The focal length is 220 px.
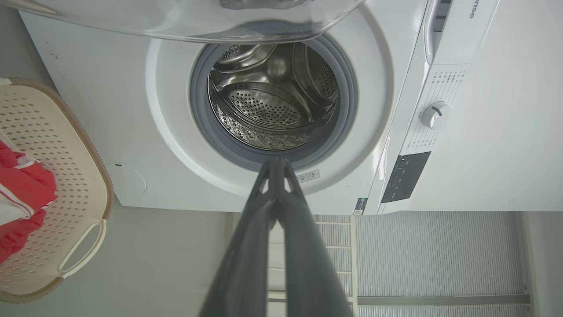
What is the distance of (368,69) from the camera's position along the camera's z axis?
15.80 inches

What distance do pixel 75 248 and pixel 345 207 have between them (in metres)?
0.59

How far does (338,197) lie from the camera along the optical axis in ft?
1.84

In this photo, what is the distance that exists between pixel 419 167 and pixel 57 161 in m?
0.79

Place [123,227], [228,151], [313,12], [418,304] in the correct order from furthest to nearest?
[418,304] → [123,227] → [228,151] → [313,12]

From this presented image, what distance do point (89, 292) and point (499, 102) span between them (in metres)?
1.10

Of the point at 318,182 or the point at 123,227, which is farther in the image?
the point at 123,227

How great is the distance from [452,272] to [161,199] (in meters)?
1.73

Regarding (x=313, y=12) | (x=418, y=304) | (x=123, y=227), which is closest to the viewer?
(x=313, y=12)

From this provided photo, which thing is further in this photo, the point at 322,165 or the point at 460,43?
the point at 322,165

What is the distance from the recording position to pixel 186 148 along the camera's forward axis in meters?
0.52

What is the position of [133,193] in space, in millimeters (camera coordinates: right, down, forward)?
(-410, 118, 594)

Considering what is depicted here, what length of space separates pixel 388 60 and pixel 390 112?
10.2cm

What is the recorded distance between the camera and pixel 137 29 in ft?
1.21

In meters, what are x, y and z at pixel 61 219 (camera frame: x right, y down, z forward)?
(-0.430, 0.134, 0.402)

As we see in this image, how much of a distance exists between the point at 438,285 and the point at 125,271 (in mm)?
1719

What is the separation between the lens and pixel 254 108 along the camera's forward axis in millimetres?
510

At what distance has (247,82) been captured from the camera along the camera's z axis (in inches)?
18.98

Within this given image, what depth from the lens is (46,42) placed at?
0.38 meters

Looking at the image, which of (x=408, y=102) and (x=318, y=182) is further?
(x=318, y=182)

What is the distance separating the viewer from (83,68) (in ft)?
1.34

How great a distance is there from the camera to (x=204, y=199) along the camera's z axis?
0.59 m

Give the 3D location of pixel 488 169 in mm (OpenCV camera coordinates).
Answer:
(548, 47, 545)
